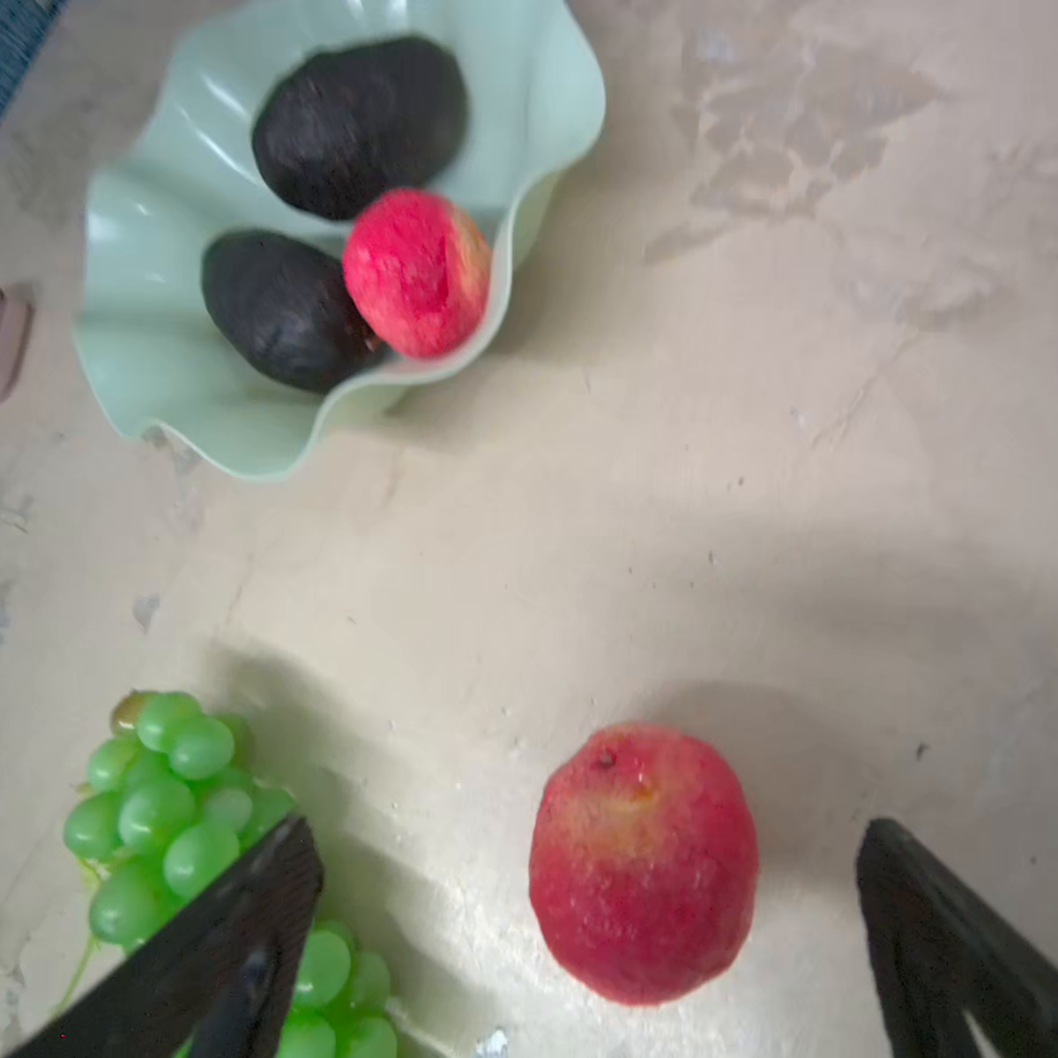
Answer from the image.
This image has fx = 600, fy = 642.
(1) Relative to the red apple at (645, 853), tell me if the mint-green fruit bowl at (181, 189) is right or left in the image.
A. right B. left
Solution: B.
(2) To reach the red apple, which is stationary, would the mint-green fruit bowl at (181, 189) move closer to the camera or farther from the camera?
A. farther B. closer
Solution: B.
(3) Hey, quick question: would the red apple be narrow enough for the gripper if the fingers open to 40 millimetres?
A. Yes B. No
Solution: B.
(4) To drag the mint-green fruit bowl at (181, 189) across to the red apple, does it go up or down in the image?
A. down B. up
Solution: A.
